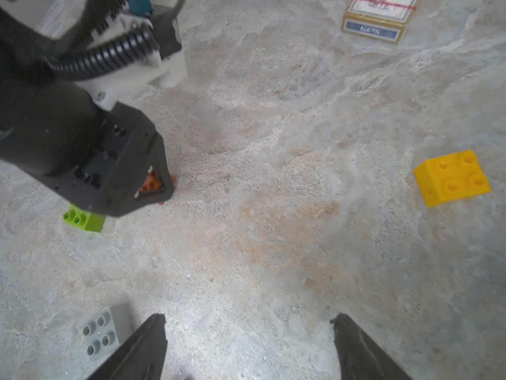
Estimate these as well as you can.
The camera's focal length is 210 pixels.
Operator: Does the right half of the photo contain less or more of the yellow brick located at (452, 178) than the left half?
Robot: more
Operator: Pushing the yellow brick located at (452, 178) rightward: does that bring it nearer the image centre?
Robot: no
